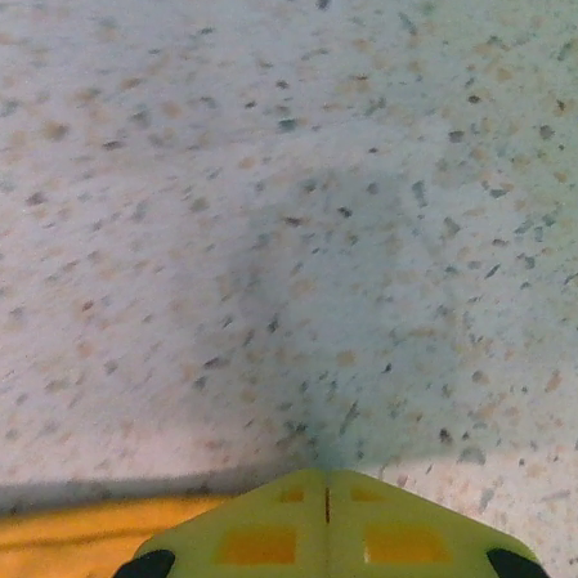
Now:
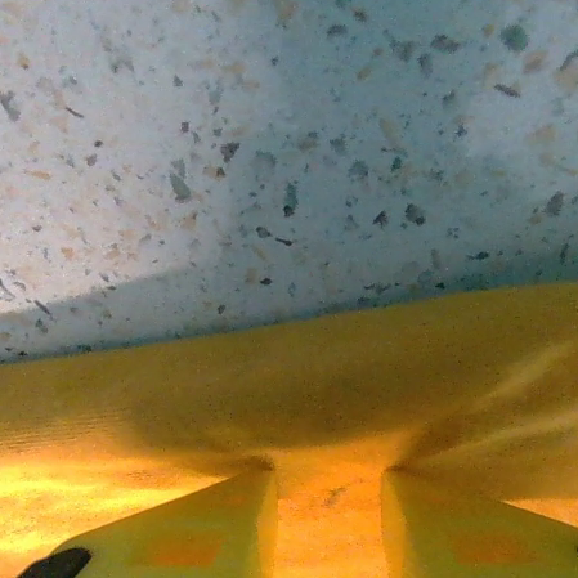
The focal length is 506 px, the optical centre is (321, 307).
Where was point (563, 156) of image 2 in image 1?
out of view
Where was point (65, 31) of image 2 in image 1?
out of view
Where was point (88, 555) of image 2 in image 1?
on the gripper
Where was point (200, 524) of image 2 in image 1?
on the gripper
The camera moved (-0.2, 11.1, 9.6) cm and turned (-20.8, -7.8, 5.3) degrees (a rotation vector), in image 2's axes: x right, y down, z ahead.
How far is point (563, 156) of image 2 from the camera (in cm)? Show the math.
Same point in image 1: out of view, so can't triangulate
Estimated depth ≈ 6.5 cm
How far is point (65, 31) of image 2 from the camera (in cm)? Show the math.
Same point in image 1: out of view, so can't triangulate
Estimated depth ≈ 6.3 cm
